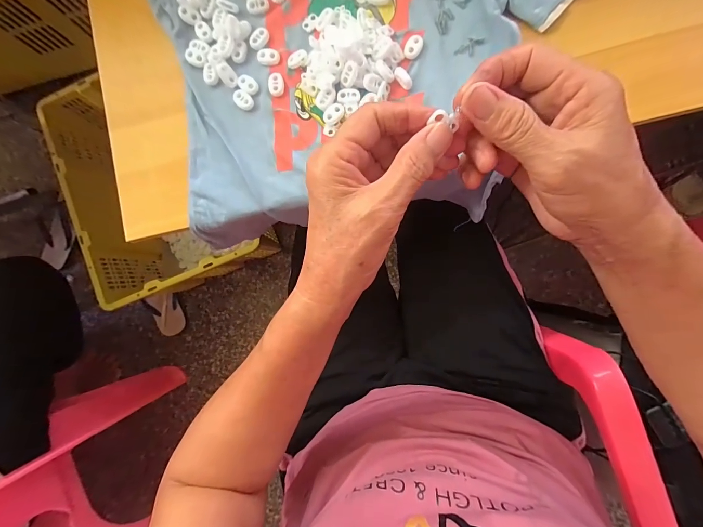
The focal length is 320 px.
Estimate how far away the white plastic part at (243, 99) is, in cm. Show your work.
Edge pixels: (233, 92), (253, 108)
True size ≈ 2.5 cm
Size in the image = sqrt((253 - 233)^2 + (108 - 92)^2) = 26 px
Distance from the camera = focal length * true size / size in the image = 320 * 2.5 / 26 = 30.8 cm
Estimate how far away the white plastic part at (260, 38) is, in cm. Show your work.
Edge pixels: (259, 27), (259, 49)
True size ≈ 2.3 cm
Size in the image = 49 - 27 = 22 px
Distance from the camera = focal length * true size / size in the image = 320 * 2.3 / 22 = 33.5 cm
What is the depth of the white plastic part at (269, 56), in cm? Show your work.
Edge pixels: (256, 57), (280, 57)
True size ≈ 2.4 cm
Size in the image = 280 - 256 = 24 px
Distance from the camera = focal length * true size / size in the image = 320 * 2.4 / 24 = 32.0 cm
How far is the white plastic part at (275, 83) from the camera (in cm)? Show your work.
Edge pixels: (276, 72), (276, 97)
True size ≈ 2.5 cm
Size in the image = 97 - 72 = 25 px
Distance from the camera = focal length * true size / size in the image = 320 * 2.5 / 25 = 32.0 cm
